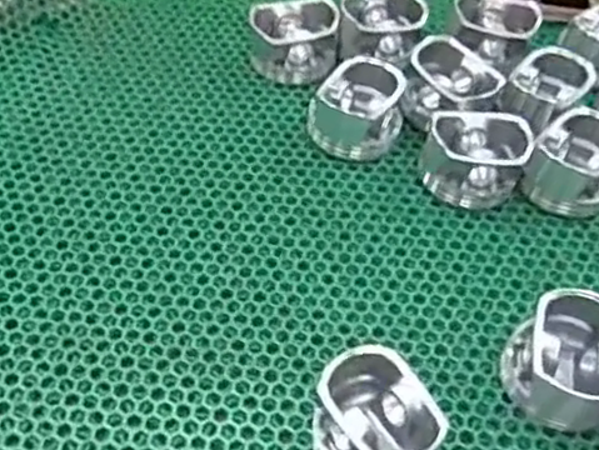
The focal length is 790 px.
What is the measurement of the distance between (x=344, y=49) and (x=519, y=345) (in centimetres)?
31.2

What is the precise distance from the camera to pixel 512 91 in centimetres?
65.9

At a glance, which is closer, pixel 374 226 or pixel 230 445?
pixel 230 445

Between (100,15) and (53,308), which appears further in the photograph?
(100,15)

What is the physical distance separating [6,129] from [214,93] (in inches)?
6.93

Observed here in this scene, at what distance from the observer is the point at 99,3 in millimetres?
754

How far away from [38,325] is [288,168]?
0.230 meters

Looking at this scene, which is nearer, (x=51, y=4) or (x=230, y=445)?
(x=230, y=445)

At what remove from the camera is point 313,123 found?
0.652 metres

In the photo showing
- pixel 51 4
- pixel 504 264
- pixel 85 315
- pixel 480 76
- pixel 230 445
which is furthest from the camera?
pixel 51 4

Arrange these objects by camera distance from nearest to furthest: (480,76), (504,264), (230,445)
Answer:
(230,445), (504,264), (480,76)

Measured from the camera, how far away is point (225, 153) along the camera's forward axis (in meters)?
0.640

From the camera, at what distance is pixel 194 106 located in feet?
2.210

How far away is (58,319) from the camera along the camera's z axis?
0.524 meters

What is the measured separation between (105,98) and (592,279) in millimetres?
414

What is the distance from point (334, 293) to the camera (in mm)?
558

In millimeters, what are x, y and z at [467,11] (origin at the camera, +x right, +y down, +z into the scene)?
(151, -194, 741)

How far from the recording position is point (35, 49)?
69.9 cm

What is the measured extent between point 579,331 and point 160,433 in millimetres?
278

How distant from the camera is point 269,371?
1.674ft

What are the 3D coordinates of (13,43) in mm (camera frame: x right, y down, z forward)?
(-255, -162, 694)

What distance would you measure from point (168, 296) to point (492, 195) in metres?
0.257

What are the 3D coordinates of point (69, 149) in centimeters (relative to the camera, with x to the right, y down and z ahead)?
(-18.5, -6.1, 62.8)
